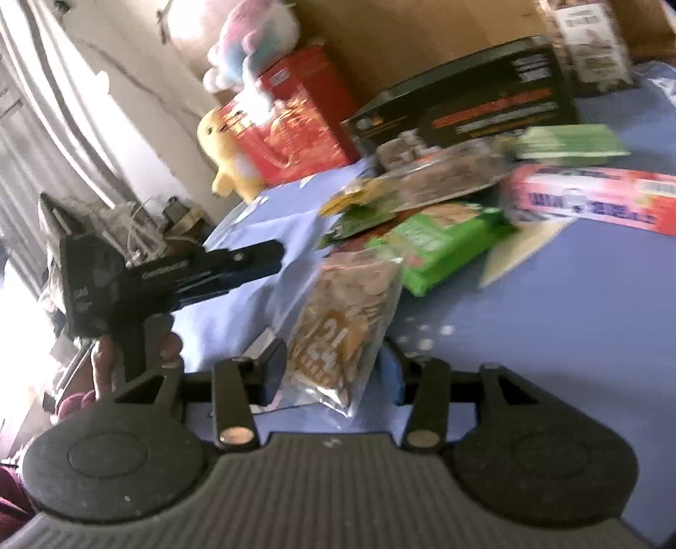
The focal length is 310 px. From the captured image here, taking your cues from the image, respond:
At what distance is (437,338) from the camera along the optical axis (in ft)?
0.480

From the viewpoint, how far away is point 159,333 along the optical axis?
234 millimetres

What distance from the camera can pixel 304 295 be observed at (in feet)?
0.809

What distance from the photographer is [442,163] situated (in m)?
0.182

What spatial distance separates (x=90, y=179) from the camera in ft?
3.127

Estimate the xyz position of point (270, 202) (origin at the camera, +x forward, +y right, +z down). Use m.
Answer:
(0.518, -0.099, -0.115)

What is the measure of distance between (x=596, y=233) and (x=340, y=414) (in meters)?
0.161

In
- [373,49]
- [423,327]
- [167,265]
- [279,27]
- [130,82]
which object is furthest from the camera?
[130,82]

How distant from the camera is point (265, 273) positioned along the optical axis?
24.8cm

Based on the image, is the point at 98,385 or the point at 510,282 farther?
the point at 98,385

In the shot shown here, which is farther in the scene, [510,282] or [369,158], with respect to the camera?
[369,158]

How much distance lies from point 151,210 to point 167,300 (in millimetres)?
912

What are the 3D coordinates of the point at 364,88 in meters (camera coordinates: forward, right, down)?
(0.466, 0.060, -0.306)

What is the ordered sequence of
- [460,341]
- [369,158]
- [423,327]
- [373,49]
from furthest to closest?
[373,49] > [369,158] > [423,327] > [460,341]

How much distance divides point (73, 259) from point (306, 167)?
15.25 inches

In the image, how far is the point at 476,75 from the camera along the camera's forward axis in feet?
0.585

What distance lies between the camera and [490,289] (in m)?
0.146

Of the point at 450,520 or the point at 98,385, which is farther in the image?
the point at 98,385

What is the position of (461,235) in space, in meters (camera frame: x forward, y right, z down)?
(0.159, 0.071, -0.019)

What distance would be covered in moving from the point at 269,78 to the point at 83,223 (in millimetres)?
670

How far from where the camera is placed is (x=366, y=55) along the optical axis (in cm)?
41.7

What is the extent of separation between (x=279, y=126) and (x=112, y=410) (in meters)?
0.484

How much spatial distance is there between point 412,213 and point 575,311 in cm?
12.7
